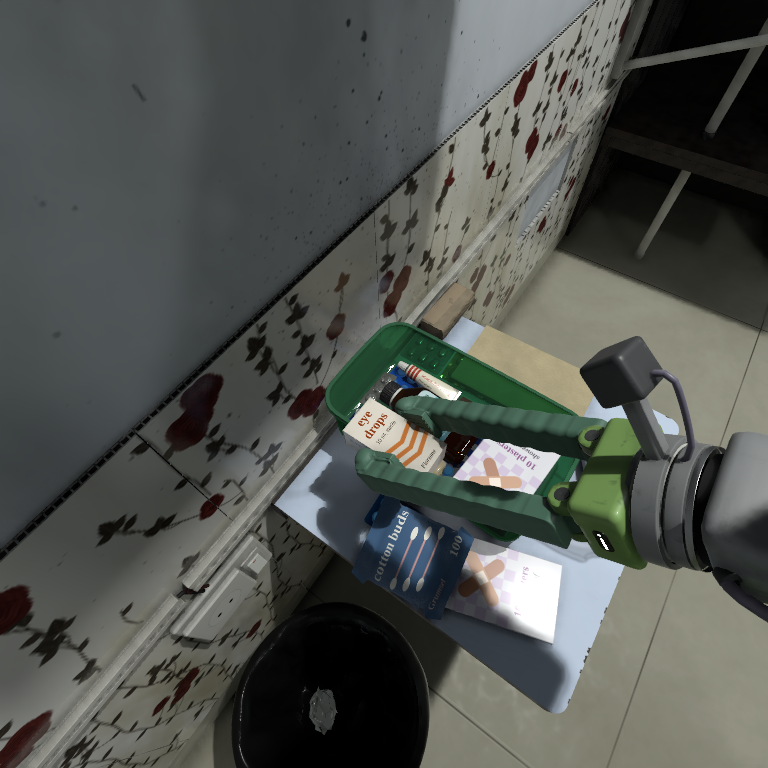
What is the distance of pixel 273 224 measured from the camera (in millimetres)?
343

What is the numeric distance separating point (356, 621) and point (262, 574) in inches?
6.08

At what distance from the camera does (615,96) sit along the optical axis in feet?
3.602

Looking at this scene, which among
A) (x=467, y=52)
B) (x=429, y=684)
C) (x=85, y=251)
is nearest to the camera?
(x=85, y=251)

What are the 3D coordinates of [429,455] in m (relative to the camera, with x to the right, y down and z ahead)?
(0.041, 0.064, 0.413)

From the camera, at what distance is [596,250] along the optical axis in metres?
1.423

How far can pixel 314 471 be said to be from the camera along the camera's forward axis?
55.4cm

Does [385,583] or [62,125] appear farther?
[385,583]

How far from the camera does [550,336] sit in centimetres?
125.2

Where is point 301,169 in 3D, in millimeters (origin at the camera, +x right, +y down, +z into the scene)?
(-61, -158, 340)

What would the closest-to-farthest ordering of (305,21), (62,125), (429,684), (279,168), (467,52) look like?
(62,125) < (305,21) < (279,168) < (467,52) < (429,684)

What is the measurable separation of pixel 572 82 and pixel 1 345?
87.7cm

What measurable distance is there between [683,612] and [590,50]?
1029 mm

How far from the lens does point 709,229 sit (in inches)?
57.44

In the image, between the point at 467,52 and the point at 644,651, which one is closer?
the point at 467,52

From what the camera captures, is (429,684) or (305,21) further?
(429,684)

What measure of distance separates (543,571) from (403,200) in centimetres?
41.3

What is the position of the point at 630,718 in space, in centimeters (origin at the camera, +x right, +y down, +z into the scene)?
(43.1, 58.5, 80.7)

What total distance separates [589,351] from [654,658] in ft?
2.300

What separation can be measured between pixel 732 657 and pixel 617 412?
0.640 metres

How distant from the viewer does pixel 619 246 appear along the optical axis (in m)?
1.429

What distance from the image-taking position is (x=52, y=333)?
0.243 metres

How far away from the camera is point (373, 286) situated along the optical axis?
0.515 metres
